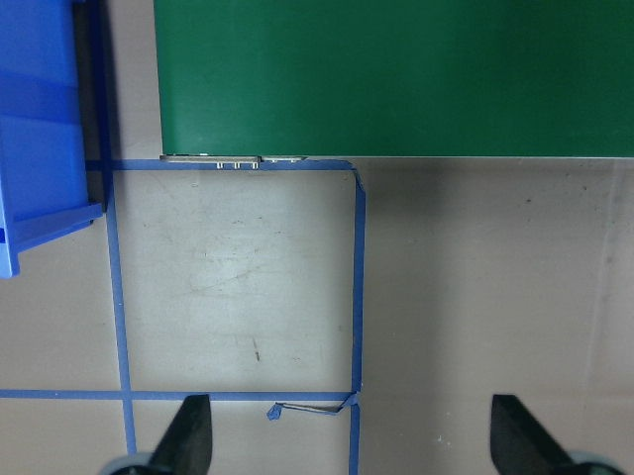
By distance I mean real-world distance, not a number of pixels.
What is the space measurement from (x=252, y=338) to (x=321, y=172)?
183 mm

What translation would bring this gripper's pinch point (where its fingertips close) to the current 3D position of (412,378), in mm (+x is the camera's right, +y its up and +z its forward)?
(84, -87, 317)

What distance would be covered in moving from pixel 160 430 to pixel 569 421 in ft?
1.426

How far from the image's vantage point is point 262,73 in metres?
0.353

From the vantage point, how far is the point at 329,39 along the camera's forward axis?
1.141ft

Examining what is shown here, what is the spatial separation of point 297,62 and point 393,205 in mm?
163

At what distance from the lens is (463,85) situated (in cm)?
35.4

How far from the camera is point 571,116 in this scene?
35.7 centimetres

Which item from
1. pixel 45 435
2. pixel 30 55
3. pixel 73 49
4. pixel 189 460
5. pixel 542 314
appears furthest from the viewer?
pixel 45 435

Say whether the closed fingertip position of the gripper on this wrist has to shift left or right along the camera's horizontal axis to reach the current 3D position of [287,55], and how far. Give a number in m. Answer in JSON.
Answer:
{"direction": "left", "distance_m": 0.037}

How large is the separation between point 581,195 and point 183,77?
375 millimetres

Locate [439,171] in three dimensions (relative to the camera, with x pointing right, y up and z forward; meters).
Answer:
(0.114, 0.064, 0.436)

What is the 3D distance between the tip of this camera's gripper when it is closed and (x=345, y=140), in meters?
0.243

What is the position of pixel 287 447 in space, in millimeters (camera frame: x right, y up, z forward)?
(-34, -224, 494)

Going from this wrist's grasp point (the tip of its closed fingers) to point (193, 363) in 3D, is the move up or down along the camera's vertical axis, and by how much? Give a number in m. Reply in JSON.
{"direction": "down", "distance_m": 0.071}

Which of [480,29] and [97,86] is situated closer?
[480,29]

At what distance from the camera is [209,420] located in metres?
0.133

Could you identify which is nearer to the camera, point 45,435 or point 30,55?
point 30,55

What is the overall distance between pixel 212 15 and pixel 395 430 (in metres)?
0.431

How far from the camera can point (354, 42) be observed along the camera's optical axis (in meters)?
0.348

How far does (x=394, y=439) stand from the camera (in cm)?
49.1

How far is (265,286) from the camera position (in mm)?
459

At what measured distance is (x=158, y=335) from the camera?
1.542 ft

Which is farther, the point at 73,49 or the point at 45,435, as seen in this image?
the point at 45,435

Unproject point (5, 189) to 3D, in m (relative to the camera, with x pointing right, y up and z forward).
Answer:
(-0.209, 0.033, 0.304)

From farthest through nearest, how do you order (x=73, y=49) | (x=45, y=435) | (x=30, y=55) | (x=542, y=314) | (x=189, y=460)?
1. (x=45, y=435)
2. (x=542, y=314)
3. (x=73, y=49)
4. (x=30, y=55)
5. (x=189, y=460)

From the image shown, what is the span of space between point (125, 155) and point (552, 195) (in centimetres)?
40.8
